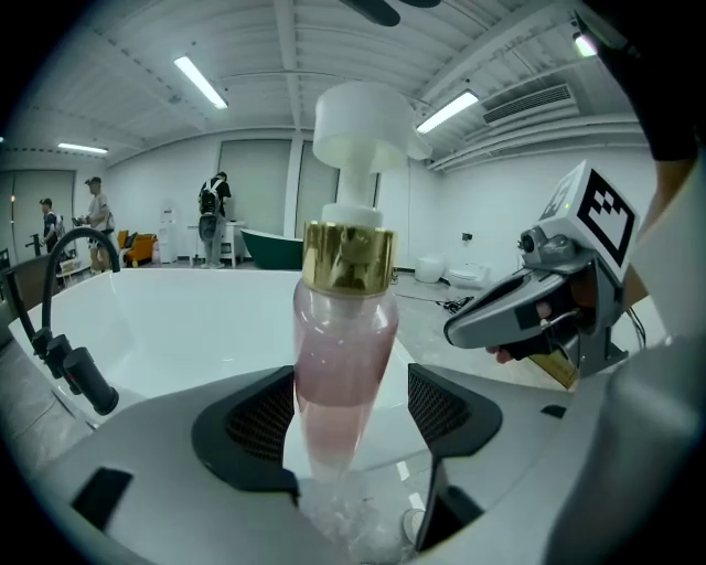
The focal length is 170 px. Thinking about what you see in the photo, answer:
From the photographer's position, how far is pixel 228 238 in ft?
8.196

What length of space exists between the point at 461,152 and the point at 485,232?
149.4 cm

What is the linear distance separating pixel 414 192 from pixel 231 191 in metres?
3.865

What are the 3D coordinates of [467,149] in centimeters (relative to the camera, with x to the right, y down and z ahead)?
(196.0, -229.2, 205.1)

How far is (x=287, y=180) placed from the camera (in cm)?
282.4

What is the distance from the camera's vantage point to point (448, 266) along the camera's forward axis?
3.281 metres

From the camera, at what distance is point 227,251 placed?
2.567 m

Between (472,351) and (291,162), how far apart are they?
4.012 meters

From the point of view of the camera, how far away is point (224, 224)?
2.382 meters

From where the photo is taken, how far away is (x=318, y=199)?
10.293 feet

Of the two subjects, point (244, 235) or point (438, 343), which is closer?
point (438, 343)

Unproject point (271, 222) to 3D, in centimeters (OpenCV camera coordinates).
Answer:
(-164.4, -124.3, 309.6)

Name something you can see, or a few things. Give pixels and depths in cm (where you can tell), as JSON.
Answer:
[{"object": "standing person", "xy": [216, 210], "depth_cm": 208.9}, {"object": "bottle", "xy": [342, 352]}]

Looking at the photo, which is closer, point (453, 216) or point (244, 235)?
point (244, 235)

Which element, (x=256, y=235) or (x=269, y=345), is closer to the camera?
(x=269, y=345)

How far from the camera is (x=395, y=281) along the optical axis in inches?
117.73

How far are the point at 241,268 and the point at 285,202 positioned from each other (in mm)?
1551

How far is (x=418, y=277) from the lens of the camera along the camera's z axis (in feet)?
10.697
